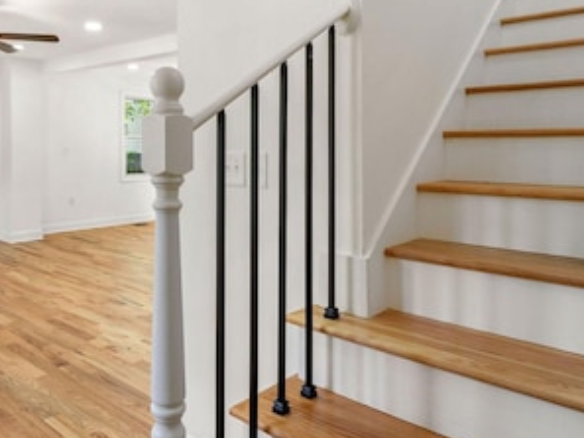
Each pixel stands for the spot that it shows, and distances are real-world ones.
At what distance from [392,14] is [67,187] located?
690 cm

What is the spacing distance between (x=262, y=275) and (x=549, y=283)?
33.7 inches

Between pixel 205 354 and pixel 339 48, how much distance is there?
4.04 ft

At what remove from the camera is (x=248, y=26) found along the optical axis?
1.88 metres

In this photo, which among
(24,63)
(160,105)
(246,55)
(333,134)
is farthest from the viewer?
(24,63)

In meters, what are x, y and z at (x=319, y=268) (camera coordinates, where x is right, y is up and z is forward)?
(0.07, -0.14, 1.75)

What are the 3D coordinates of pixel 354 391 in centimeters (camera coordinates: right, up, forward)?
(15, -45, 153)

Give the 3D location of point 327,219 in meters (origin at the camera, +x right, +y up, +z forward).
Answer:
(0.10, 0.01, 1.71)

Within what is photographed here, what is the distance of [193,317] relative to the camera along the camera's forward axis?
82.9 inches

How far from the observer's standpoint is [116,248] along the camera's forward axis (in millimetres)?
6555

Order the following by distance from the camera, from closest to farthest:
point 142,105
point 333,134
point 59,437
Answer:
point 333,134
point 59,437
point 142,105

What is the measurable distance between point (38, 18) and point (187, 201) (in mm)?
3668

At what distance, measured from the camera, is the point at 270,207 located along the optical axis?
6.14 ft

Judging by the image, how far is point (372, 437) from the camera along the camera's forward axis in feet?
4.48

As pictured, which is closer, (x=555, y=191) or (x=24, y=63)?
(x=555, y=191)

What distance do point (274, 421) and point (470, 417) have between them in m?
0.45

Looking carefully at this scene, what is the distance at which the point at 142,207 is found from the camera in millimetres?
8719

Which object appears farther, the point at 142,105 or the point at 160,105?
the point at 142,105

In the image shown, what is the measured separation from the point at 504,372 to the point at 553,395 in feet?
0.37

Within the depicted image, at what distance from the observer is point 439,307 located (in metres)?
1.66

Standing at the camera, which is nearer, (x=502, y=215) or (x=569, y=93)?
(x=502, y=215)

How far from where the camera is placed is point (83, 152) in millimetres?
7754

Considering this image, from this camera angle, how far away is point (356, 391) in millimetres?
1524
